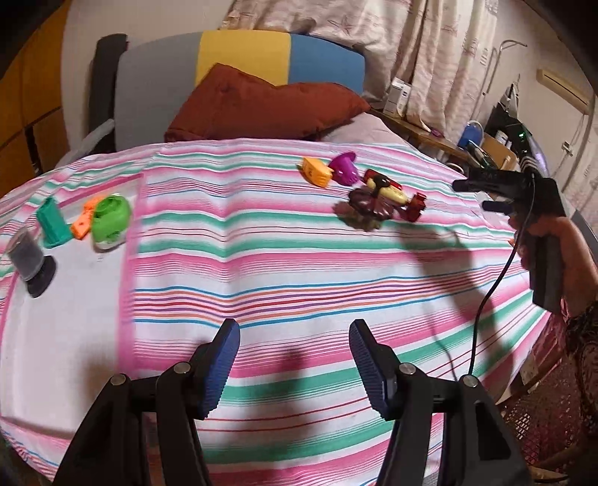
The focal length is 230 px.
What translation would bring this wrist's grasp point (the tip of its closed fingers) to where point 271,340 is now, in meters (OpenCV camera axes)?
(-0.017, 0.023, 0.031)

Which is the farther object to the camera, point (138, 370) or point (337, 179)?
point (337, 179)

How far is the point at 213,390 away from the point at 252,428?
7.3 centimetres

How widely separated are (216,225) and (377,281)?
0.18 meters

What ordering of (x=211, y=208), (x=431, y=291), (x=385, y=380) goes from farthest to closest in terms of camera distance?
(x=211, y=208) > (x=431, y=291) > (x=385, y=380)

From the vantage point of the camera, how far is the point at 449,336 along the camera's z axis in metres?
0.18

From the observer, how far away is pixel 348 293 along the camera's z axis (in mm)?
200

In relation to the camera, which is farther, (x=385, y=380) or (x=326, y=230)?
(x=326, y=230)

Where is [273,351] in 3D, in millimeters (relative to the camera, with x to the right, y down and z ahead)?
(-15, 65, 156)

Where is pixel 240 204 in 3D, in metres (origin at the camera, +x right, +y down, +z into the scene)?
(-0.064, -0.068, 0.266)

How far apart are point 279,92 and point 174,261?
51.6 cm

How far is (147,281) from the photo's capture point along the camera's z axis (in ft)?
0.57

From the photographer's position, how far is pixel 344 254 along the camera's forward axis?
0.23 m

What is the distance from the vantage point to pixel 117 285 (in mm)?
161

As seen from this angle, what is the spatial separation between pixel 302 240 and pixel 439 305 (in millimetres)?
165

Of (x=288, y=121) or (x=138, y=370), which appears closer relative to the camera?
(x=138, y=370)

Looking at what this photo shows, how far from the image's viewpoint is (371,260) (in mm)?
238

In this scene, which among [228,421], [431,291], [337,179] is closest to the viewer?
[228,421]

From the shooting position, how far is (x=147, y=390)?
6.2cm

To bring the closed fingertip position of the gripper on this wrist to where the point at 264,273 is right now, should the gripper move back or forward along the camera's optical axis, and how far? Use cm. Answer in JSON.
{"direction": "forward", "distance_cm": 7.0}

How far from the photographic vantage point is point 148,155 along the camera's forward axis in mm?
328

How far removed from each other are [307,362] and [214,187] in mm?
252

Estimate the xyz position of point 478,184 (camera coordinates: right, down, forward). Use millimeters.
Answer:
(208, -86, 187)

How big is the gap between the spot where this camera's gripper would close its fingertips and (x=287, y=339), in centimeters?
4.0

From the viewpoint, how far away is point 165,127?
28.53 inches

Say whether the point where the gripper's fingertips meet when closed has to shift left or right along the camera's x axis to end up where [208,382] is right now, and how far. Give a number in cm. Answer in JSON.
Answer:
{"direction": "left", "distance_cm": 3.1}

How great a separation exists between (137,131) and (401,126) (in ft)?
4.00
